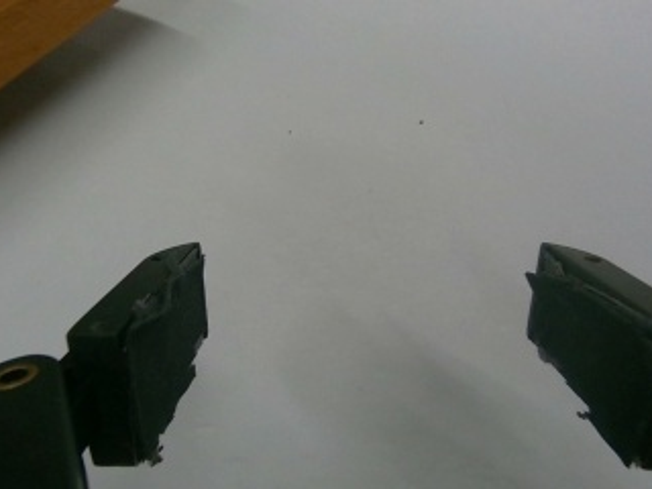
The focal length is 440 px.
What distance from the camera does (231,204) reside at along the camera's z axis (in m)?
0.16

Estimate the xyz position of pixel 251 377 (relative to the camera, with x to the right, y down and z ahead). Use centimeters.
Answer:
(-2.1, 3.8, 12.7)

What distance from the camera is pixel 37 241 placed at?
0.15 metres

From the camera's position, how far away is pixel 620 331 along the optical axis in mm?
68

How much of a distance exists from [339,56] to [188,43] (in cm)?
7.3

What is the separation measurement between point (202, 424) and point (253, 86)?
14.1 centimetres

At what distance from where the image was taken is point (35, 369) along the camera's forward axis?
6.2 cm

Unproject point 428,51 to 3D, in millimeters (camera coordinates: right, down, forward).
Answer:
(50, -93, 214)

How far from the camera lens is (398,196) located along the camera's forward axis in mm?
164

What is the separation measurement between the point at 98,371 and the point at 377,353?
85 millimetres

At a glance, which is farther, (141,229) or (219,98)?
(219,98)

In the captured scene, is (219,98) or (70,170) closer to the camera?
(70,170)

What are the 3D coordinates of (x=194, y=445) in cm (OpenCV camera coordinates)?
(-3.5, 5.3, 11.7)

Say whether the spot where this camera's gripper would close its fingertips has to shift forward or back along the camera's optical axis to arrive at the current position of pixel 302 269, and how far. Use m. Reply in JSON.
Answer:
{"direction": "forward", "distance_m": 0.035}

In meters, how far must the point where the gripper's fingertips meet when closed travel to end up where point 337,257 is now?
0.04

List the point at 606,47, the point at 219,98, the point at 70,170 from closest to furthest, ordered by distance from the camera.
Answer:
the point at 70,170 < the point at 219,98 < the point at 606,47

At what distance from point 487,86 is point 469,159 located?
48 millimetres

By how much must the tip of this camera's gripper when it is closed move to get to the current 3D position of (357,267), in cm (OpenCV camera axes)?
(0.1, 0.1, 3.5)

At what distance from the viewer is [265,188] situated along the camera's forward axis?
0.542 ft

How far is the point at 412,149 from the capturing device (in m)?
0.18

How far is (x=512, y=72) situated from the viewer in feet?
0.68

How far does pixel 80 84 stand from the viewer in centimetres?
19.4

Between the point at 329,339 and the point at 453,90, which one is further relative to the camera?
the point at 453,90

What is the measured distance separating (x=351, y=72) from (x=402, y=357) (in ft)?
0.44

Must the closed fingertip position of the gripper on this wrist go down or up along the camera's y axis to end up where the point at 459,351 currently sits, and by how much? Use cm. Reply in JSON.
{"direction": "down", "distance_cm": 2.6}

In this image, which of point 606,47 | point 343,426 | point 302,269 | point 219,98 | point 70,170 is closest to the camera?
point 343,426

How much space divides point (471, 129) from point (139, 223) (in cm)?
13.6
